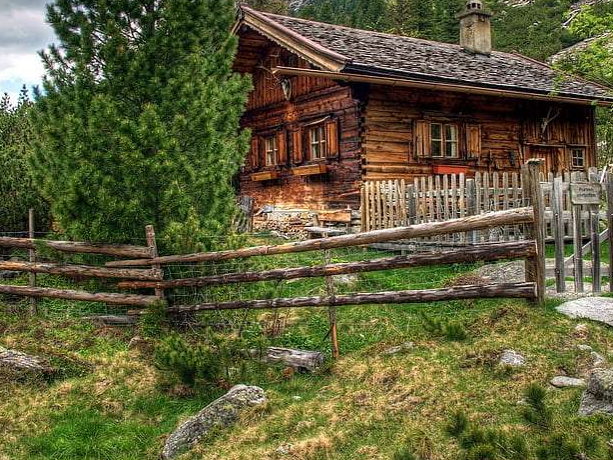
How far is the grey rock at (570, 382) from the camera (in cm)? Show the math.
Endpoints: (550, 381), (585, 381)
Real size ≈ 31.1 cm
Size in pixels = 585 − 550 = 35 px
Focal length ≈ 580 px
Distance from the camera = focal length × real size / size in pixels = 580 × 31.1 / 35 = 515.4 cm
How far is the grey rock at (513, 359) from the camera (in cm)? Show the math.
Endpoints: (499, 356), (525, 361)
Real size ≈ 25.6 cm
Size in pixels = √((525 − 499)² + (361 − 356)²) = 26 px
Distance from the camera = focal length × real size / size in pixels = 580 × 25.6 / 26 = 571.1 cm
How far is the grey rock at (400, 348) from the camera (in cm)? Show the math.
Endpoints: (381, 354), (415, 343)
Real size ≈ 38.5 cm
Size in pixels = √((415 − 381)² + (354 − 343)²) = 36 px
Distance from the camera = focal length × real size / size in pixels = 580 × 38.5 / 36 = 620.3 cm
